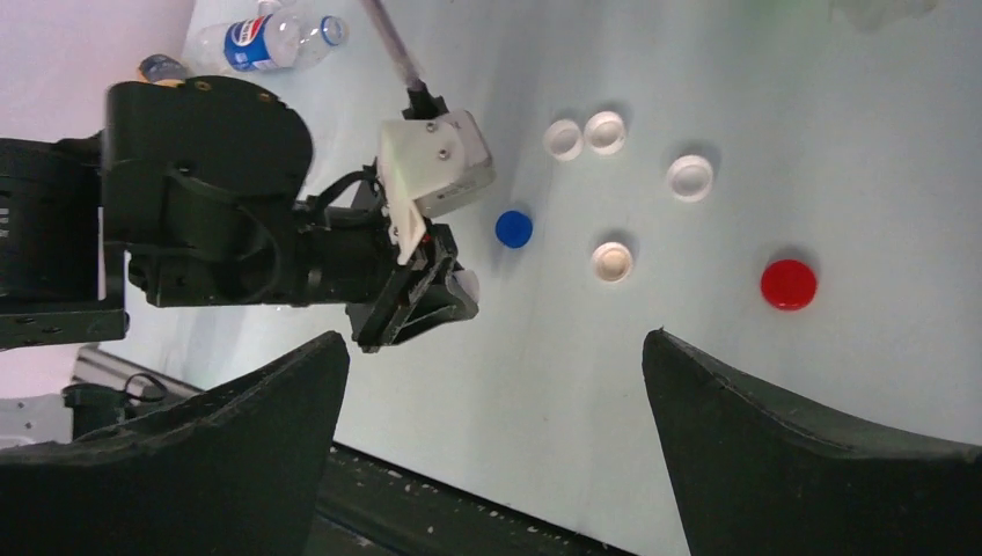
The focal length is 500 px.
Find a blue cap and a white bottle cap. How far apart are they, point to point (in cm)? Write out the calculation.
Blue cap: at (513, 228), depth ≈ 40.9 cm
White bottle cap: at (605, 132), depth ≈ 39.2 cm
Offset across the image ≈ 10.3 cm
Depth offset = 40.9 - 39.2 = 1.7 cm
Total distance = √(offset across the image² + depth offset²) = √(10.3² + 1.7²) = 10.4 cm
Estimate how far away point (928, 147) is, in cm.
29.4
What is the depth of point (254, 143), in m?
0.188
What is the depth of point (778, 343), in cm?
31.3
